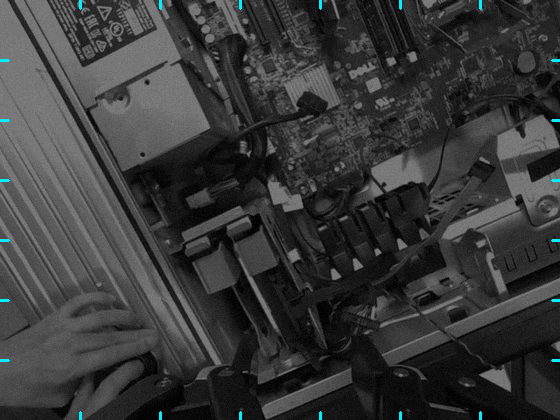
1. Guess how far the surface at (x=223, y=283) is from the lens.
23.7 cm
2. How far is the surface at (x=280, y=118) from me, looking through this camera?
27.2 cm
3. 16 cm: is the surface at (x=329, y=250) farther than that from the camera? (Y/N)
Y
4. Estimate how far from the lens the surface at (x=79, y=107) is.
20.4 cm
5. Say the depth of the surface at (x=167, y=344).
41.9 cm
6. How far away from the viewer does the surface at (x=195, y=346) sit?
41.8 cm
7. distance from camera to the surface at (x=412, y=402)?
8.4 cm
